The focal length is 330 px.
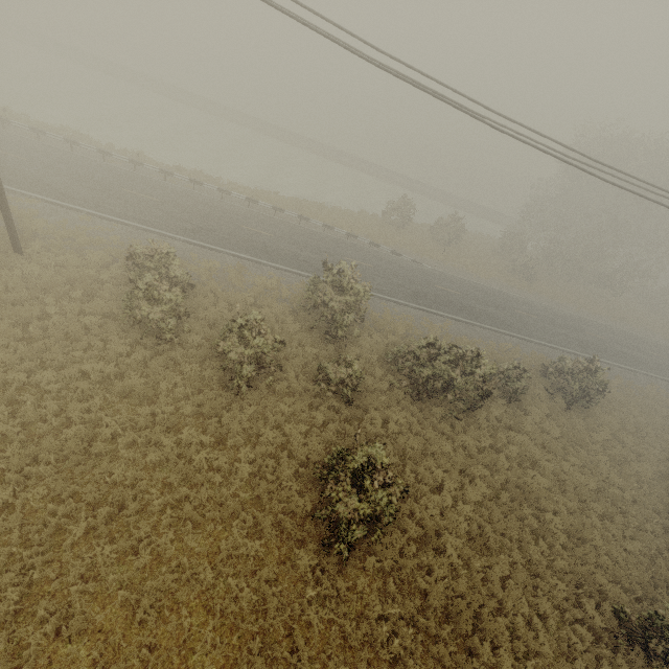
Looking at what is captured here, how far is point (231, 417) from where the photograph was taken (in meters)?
11.8

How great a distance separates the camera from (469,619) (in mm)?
9047

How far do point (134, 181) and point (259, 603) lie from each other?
81.3 ft

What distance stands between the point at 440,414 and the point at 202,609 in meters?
11.4

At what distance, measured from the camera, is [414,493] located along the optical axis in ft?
39.2

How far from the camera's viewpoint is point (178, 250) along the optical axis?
725 inches

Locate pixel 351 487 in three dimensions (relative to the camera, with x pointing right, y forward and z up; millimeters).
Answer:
(485, 9414, -4310)

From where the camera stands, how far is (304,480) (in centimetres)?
1103

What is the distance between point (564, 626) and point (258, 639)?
30.8ft

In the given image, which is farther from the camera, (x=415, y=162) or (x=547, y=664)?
(x=415, y=162)

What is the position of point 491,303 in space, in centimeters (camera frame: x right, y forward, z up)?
(1258, 2675, 247)

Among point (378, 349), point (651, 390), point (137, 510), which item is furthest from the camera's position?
point (651, 390)

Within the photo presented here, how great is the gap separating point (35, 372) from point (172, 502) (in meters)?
6.48

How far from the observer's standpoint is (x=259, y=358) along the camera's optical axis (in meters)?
12.0

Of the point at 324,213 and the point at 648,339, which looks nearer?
the point at 324,213

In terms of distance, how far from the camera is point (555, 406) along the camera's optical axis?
1859 centimetres

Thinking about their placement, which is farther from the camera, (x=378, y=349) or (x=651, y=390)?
(x=651, y=390)

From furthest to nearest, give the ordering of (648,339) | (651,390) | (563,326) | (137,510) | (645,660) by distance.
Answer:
(648,339)
(563,326)
(651,390)
(645,660)
(137,510)

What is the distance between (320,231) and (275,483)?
2052 cm

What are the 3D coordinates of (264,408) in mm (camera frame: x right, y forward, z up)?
(-2654, 12773, -2814)

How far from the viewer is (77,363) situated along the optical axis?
11.6m

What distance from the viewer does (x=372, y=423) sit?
1395 cm
